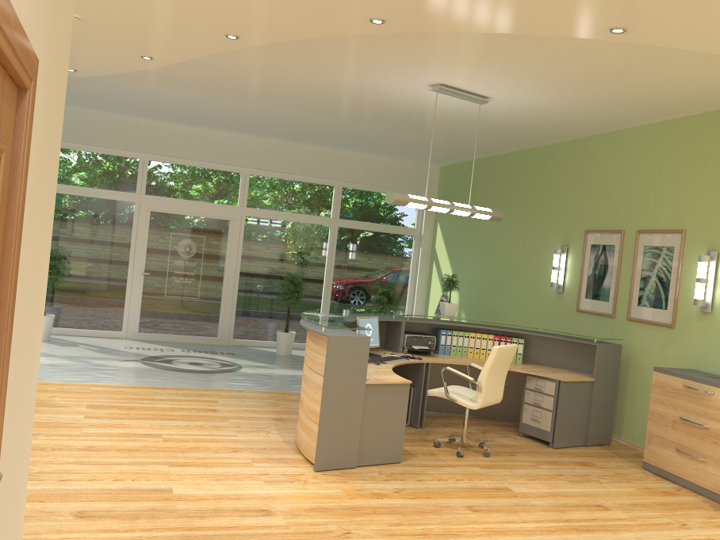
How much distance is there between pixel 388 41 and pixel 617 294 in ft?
13.3

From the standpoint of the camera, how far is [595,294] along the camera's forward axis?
8.31 m

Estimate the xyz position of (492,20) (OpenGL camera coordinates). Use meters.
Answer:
(0.87, 1.64, -4.64)

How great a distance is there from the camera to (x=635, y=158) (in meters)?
7.89

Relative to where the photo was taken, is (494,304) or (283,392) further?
(494,304)

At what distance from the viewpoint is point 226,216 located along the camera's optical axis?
38.4 ft

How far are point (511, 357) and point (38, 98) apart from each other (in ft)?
17.5

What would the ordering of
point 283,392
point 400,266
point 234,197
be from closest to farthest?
point 283,392
point 234,197
point 400,266

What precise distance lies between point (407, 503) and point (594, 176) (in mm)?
5162

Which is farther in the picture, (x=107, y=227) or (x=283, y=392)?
(x=107, y=227)

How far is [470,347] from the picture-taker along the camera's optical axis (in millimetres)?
7957

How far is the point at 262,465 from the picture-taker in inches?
217

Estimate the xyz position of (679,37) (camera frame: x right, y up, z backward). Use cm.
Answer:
(208, 151, -460)

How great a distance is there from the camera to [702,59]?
542 cm

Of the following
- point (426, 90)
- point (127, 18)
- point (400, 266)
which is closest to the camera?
point (127, 18)

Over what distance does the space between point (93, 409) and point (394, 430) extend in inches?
115

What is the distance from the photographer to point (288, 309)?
11.5m

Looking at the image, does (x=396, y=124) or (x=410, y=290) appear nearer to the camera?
(x=396, y=124)

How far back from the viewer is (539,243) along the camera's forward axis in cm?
953

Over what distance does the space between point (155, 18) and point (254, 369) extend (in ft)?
18.2

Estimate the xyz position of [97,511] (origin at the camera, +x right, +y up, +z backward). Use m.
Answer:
(-1.59, -1.47, -4.25)

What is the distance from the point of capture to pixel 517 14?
449 centimetres

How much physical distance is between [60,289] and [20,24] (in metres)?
10.3
